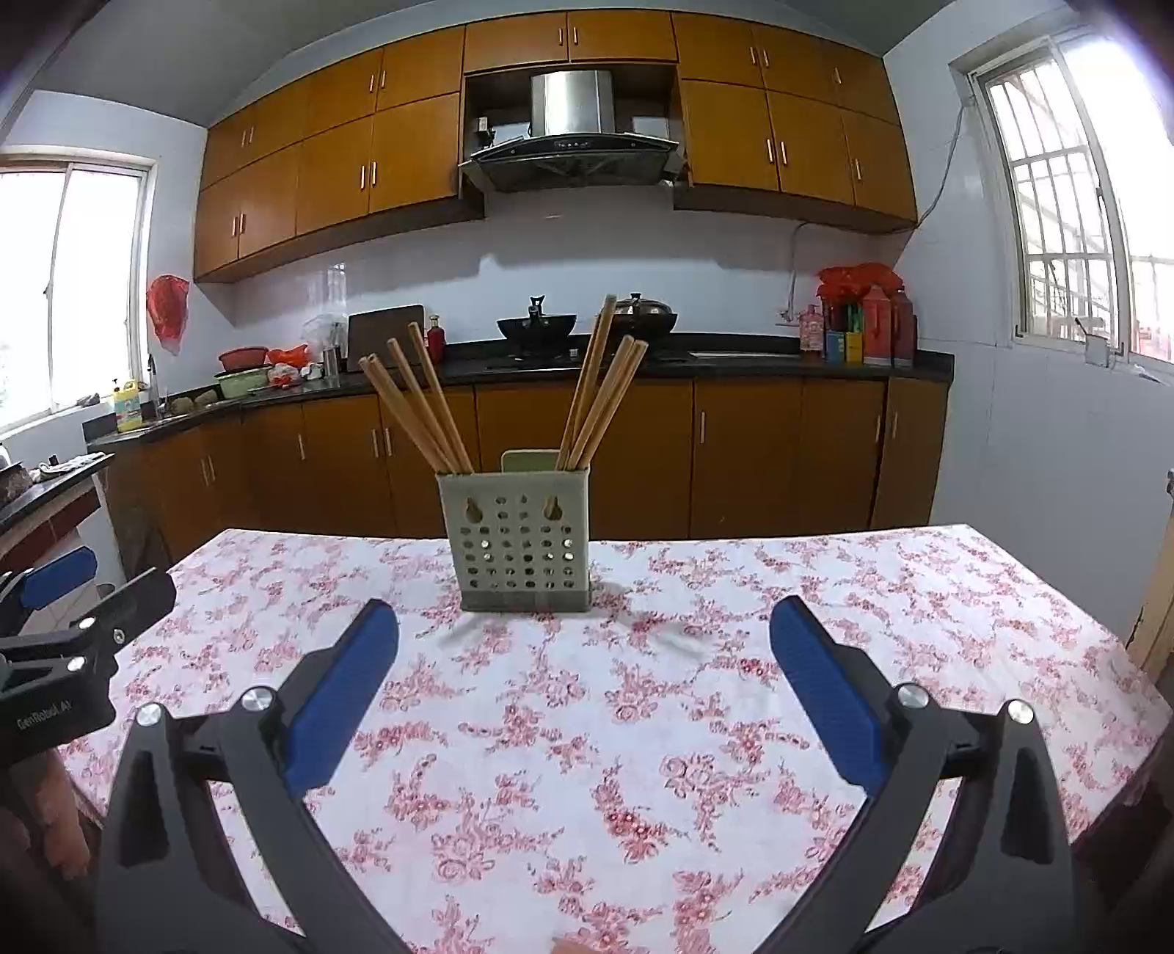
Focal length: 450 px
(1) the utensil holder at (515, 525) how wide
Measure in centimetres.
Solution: 12.8 cm
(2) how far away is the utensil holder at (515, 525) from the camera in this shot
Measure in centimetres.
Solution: 39.1 cm
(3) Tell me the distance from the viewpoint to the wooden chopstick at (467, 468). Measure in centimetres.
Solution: 37.6 cm
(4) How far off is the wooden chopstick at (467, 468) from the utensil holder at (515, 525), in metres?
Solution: 0.065 m
